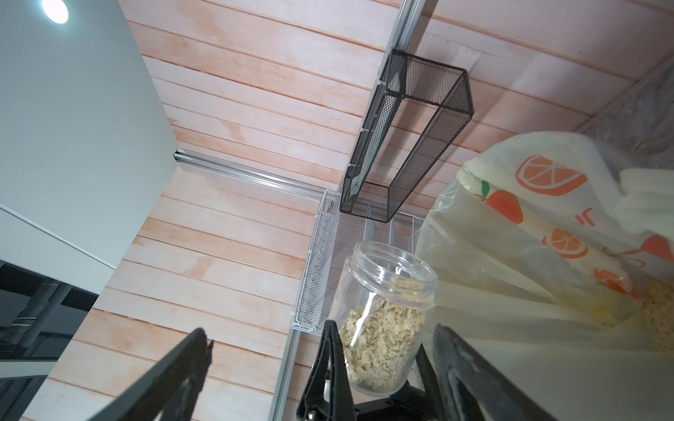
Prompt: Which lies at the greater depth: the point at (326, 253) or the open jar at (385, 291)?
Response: point at (326, 253)

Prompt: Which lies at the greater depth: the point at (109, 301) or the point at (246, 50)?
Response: point at (109, 301)

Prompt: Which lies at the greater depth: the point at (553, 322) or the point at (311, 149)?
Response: point at (311, 149)

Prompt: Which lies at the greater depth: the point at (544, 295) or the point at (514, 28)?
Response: point at (514, 28)

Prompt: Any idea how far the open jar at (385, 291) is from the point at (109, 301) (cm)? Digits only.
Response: 74

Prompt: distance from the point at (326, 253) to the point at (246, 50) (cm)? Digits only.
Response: 48

